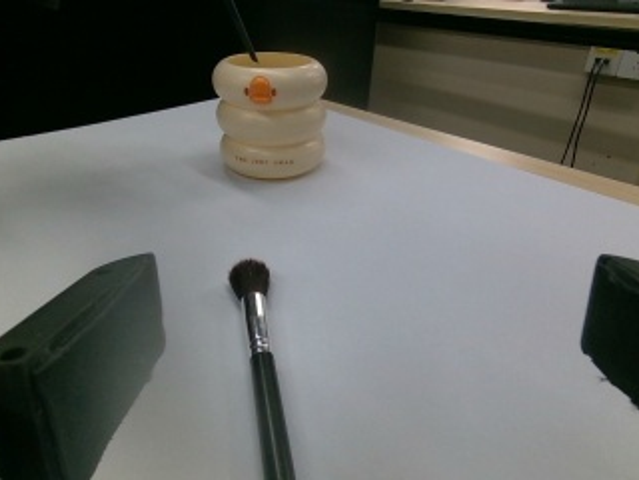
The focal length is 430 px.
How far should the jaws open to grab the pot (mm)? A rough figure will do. 97 millimetres
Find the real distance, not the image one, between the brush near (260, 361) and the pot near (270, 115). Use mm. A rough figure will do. 231 millimetres
